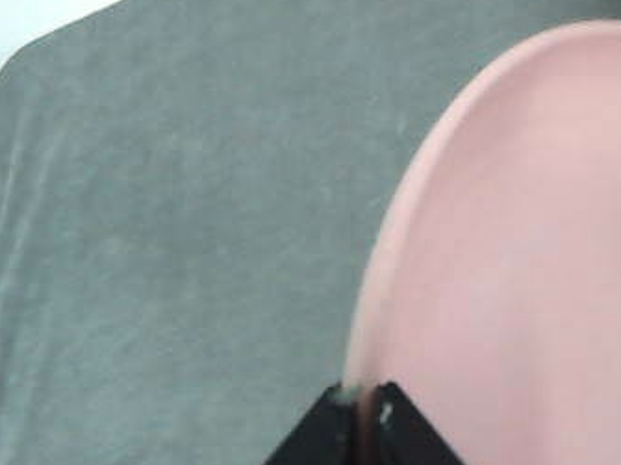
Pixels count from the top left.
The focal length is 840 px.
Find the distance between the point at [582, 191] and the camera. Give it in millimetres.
about 222 mm
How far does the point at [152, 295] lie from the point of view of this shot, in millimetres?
about 607 mm
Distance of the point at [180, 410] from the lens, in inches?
about 22.2 in
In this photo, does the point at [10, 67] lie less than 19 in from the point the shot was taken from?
no
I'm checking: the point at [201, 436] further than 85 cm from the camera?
no
